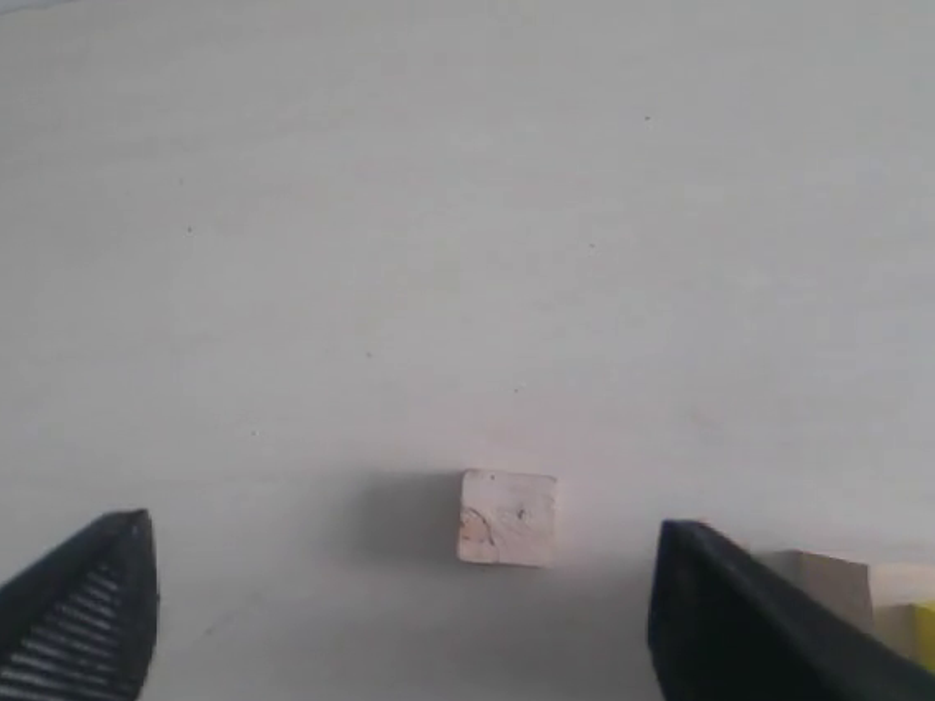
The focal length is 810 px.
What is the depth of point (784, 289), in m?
0.375
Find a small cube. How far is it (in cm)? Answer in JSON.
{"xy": [508, 518], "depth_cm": 34.4}
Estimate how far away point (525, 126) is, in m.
0.409
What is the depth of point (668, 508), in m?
0.370
